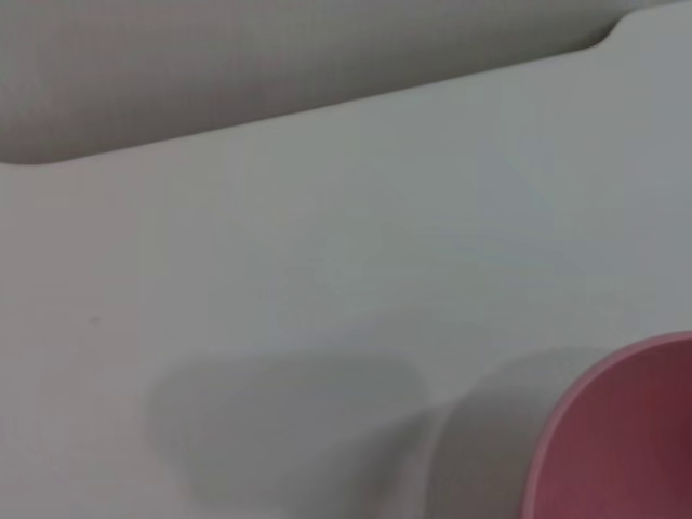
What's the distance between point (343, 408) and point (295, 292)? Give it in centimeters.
It comes to 5.5 centimeters.
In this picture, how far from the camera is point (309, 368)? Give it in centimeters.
That's 26.2 centimeters.
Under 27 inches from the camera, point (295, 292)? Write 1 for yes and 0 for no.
1
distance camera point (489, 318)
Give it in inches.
Approximately 11.1 inches.
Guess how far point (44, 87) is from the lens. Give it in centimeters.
Roughly 29.9 centimeters from the viewpoint.
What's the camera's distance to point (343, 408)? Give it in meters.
Looks like 0.254 meters.
